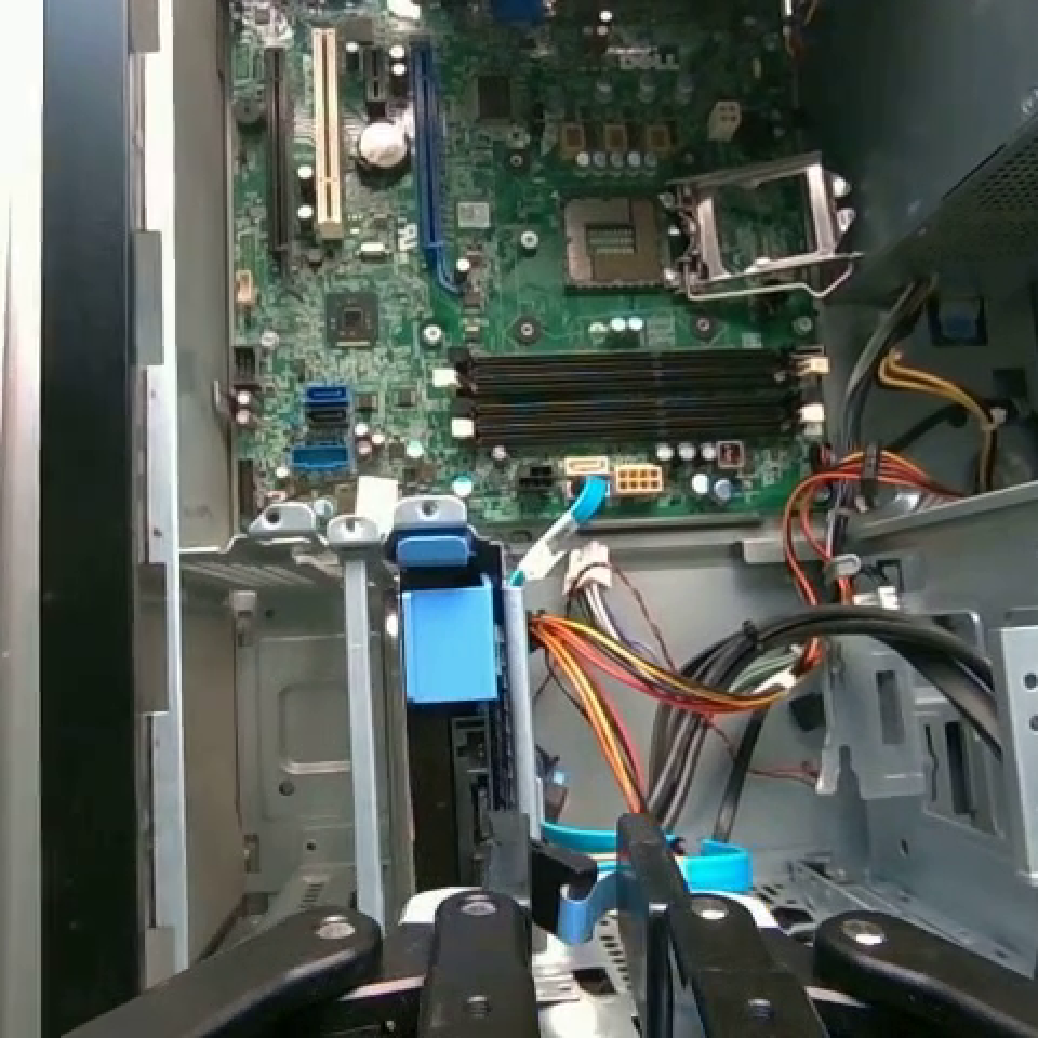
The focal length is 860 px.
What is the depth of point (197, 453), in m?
0.283
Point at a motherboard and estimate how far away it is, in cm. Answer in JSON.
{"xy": [522, 217], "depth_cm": 36.2}
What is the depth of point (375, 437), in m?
0.338
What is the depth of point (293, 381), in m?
0.345
